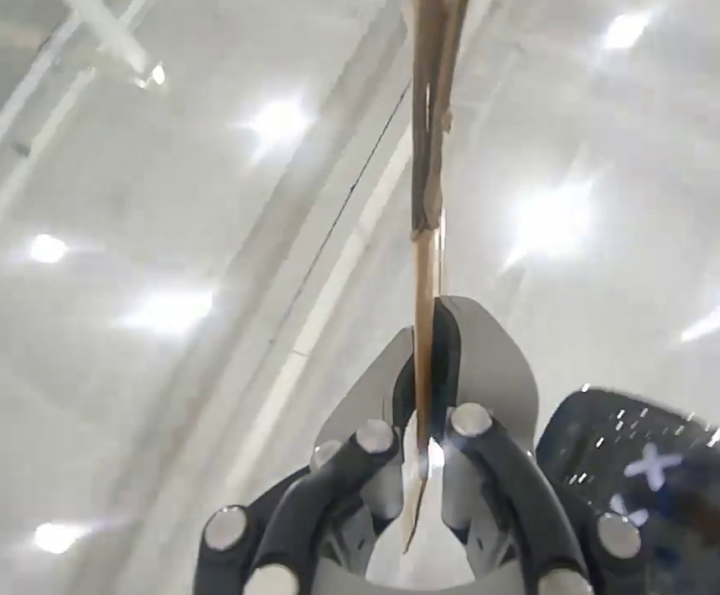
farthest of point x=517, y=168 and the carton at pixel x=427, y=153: point x=517, y=168
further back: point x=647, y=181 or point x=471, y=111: point x=471, y=111
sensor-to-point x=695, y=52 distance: 9.6 ft
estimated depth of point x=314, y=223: 12.5 ft
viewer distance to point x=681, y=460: 0.9 ft
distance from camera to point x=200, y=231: 12.1 ft
